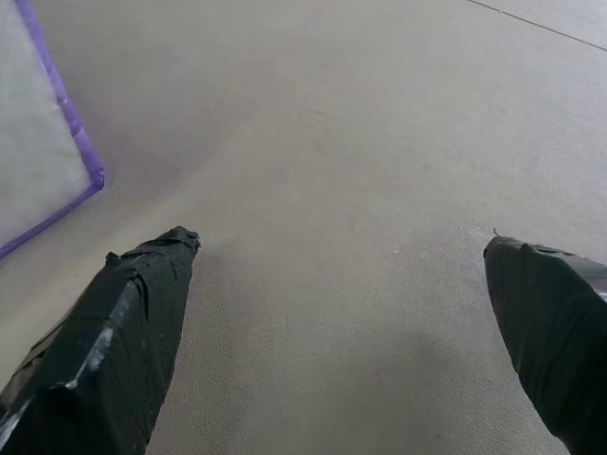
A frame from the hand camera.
please estimate depth for the surface at x=332, y=162
Answer: It's about 0.138 meters away.
I'm checking: the surface at x=230, y=112 further than 0.06 meters from the camera? (Y/N)
Answer: Y.
What's the z-distance of the surface at x=83, y=149 from the camera?
Answer: Close to 0.119 meters.
Need depth of the surface at x=233, y=265 from the camera.
Answer: Maybe 0.114 meters.
